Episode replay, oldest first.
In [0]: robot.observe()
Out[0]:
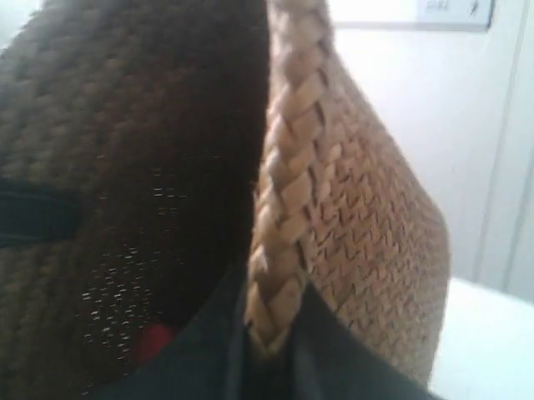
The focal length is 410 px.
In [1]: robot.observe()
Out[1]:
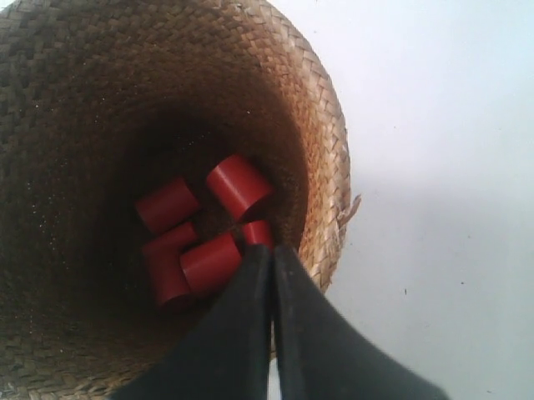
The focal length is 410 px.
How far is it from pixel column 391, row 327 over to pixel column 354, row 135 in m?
A string stretched from pixel column 391, row 327 to pixel column 354, row 135 would measure 0.20 m.
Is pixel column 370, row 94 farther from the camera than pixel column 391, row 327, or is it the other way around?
Of pixel column 370, row 94 and pixel column 391, row 327, the camera is farther from pixel column 370, row 94.
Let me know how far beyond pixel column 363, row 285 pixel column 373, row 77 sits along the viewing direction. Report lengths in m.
The depth gap between pixel column 363, row 285 and the farther pixel column 373, row 77 is 0.07 m.
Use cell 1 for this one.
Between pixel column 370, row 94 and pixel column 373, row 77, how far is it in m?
The actual distance between pixel column 373, row 77 and pixel column 370, row 94 is close to 0.02 m.
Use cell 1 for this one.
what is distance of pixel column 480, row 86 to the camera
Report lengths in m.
The estimated depth of pixel column 480, row 86 from the camera is 0.46 m.
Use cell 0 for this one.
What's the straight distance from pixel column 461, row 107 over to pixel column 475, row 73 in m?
As the crow flies, pixel column 461, row 107 to pixel column 475, row 73 is 0.06 m.
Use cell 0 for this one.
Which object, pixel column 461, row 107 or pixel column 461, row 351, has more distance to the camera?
Given pixel column 461, row 107 and pixel column 461, row 351, the farther one from the lens is pixel column 461, row 107.
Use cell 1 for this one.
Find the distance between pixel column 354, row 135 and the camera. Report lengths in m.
The z-distance from the camera to pixel column 354, row 135 is 0.45 m.
